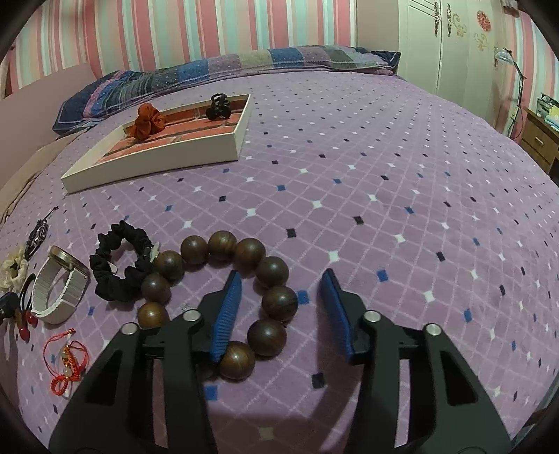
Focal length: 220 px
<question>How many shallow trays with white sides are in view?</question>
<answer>Just one</answer>
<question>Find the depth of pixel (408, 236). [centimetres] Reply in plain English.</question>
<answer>From where the picture was taken, pixel (408, 236) is about 14.3 cm away.</answer>
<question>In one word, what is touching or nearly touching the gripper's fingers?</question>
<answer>Beads</answer>
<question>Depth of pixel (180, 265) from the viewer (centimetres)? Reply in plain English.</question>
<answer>Pixel (180, 265) sits 12.6 cm from the camera.</answer>
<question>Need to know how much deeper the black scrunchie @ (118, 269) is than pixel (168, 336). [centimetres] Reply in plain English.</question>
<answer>The front-to-back separation from pixel (168, 336) back to the black scrunchie @ (118, 269) is 7.3 cm.</answer>
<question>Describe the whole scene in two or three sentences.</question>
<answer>A grey speckled surface has a string of dark beads and several small accessories on it, mostly towards the left. Behind them is a shallow white-sided tray with a brown inside, holding a brown item and a black item. Dark gripper fingers reach in from the bottom, and pale wooden panels or furniture stand in the background.</answer>
